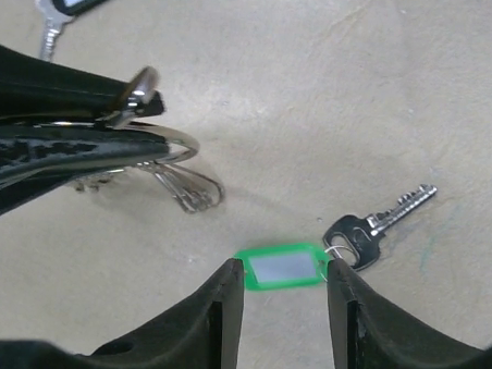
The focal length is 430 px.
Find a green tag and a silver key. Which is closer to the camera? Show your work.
Green tag: at (292, 265), depth: about 19.8 cm
Silver key: at (54, 20), depth: about 22.3 cm
Compare the depths: 19.8 < 22.3
Closer: green tag
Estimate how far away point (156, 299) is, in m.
0.224
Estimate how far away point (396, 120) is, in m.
0.182
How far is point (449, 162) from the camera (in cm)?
17.8
